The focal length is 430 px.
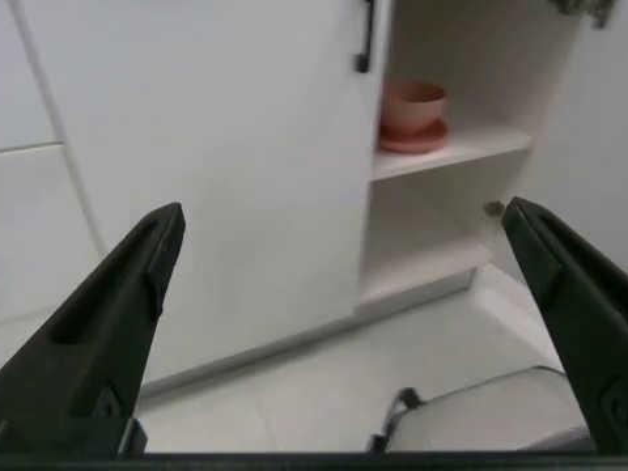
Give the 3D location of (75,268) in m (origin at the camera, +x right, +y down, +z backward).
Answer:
(-0.297, 0.042, -0.531)

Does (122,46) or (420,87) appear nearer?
(122,46)

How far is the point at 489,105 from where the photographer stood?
885 mm

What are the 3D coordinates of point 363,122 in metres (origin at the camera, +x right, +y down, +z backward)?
(0.068, -0.158, -0.600)

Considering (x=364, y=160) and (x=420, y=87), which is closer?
(x=364, y=160)

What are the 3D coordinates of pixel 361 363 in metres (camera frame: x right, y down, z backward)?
(0.097, 0.262, -0.874)

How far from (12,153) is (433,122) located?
65.3 cm

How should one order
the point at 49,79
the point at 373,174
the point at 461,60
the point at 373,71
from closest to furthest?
1. the point at 49,79
2. the point at 373,71
3. the point at 373,174
4. the point at 461,60

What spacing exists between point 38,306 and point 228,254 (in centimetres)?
24.7

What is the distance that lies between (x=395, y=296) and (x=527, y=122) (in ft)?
1.45

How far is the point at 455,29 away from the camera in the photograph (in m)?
0.91

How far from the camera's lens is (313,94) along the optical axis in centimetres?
54.2

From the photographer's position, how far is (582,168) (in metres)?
0.76

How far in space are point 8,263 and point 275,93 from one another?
370 mm

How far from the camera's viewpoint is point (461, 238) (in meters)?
1.01

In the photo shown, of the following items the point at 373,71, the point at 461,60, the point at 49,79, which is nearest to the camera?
the point at 49,79

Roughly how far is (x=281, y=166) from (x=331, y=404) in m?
0.47

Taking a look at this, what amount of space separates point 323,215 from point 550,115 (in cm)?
47.1

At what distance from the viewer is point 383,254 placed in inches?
37.51

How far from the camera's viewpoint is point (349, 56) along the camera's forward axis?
535 mm

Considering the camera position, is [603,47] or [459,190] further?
[459,190]

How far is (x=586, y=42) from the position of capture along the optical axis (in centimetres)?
69.4

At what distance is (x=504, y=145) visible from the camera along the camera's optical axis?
0.80 metres
